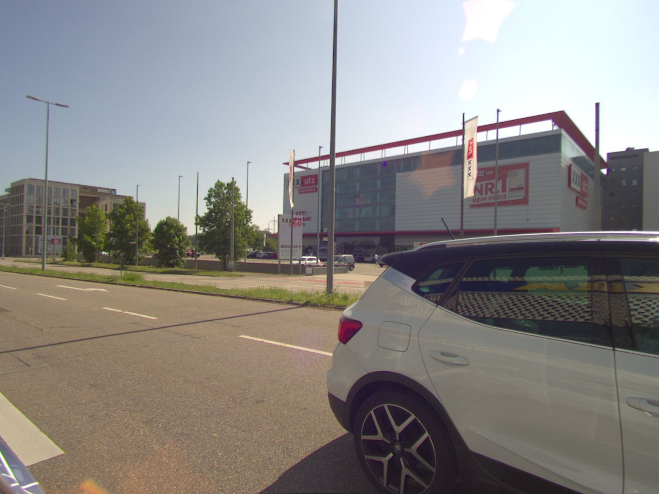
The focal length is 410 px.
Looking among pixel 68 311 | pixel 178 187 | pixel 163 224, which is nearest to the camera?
pixel 68 311

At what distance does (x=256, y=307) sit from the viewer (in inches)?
431

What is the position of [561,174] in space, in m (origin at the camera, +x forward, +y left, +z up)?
(77.47, -43.18, 13.09)

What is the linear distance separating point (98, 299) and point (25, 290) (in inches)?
238

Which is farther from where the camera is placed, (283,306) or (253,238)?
(253,238)

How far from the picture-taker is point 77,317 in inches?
374

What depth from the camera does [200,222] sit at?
4343 centimetres

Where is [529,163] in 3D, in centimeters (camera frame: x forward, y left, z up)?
(8025, -3853, 1579)

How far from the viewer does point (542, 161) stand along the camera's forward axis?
78767mm

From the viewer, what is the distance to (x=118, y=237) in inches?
2455

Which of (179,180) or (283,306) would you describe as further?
(179,180)

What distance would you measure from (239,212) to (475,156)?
26741 mm

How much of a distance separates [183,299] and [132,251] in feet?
182

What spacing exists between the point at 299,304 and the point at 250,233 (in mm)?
36056

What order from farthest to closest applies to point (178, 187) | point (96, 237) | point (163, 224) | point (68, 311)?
point (96, 237)
point (178, 187)
point (163, 224)
point (68, 311)

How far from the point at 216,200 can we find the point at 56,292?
100 feet

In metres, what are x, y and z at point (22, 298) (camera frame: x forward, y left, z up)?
(13.80, 10.50, -1.69)

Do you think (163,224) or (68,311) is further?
(163,224)

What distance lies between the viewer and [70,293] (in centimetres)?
1540

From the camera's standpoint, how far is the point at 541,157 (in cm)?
7886

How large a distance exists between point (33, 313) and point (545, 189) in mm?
84289

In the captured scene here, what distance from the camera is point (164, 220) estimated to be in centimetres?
5398

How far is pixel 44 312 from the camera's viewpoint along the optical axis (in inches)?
413
